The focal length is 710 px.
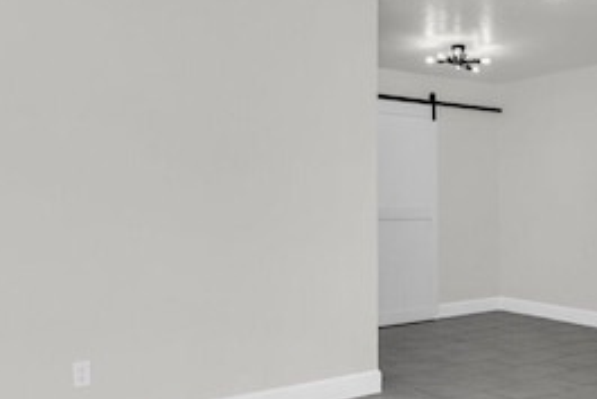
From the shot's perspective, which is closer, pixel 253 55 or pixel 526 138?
pixel 253 55

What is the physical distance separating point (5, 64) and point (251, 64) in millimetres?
1235

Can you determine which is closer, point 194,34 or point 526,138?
point 194,34

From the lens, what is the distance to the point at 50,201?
374 cm

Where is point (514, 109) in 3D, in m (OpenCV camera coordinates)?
(2.46, -1.03, 7.82)

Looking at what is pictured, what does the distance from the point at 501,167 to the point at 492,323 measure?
6.24 feet

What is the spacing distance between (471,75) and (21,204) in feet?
17.0

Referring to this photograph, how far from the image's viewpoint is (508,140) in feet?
26.0

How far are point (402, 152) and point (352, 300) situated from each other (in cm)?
312

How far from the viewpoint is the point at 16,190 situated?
12.0 ft

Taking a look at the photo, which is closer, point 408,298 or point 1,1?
point 1,1

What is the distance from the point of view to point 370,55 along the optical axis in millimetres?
4647

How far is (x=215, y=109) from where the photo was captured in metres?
4.13

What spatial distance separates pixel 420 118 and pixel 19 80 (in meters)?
4.64

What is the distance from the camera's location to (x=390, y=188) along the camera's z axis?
7.34m

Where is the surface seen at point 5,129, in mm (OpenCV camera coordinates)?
(-1325, -322, 3649)

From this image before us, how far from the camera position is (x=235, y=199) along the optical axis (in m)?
4.20

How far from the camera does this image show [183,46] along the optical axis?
4.05m

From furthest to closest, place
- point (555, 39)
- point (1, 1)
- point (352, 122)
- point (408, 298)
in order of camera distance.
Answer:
point (408, 298)
point (555, 39)
point (352, 122)
point (1, 1)

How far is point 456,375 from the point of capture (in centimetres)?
506

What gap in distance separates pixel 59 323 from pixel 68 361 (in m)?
0.20

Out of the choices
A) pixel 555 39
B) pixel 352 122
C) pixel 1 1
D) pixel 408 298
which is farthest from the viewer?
pixel 408 298

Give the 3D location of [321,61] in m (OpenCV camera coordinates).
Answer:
(0.16, -0.85, 4.46)
